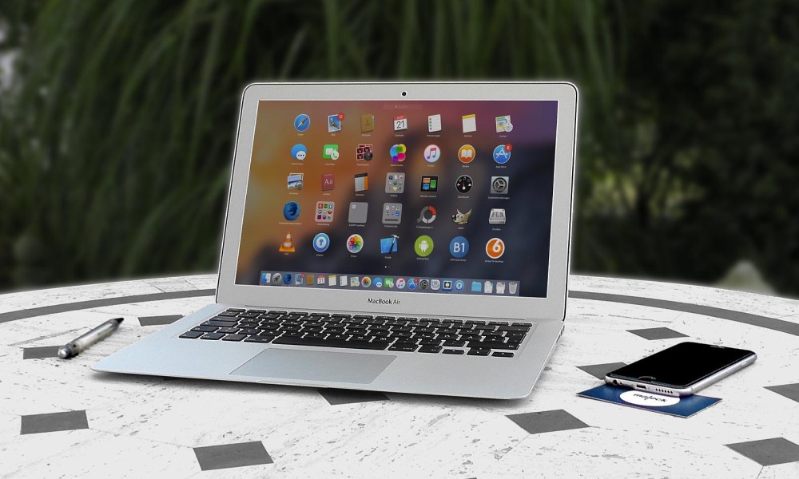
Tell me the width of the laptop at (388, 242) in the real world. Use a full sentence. The real width of the laptop at (388, 242) is roughly 28.8 cm.
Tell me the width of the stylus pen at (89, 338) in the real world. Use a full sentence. The real width of the stylus pen at (89, 338) is roughly 1.1 cm.
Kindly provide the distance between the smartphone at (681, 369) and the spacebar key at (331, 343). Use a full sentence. The distance from the smartphone at (681, 369) to the spacebar key at (331, 343) is 27.3 cm.
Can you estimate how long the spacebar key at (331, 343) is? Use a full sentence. The object referred to as the spacebar key at (331, 343) is roughly 9.2 cm long.
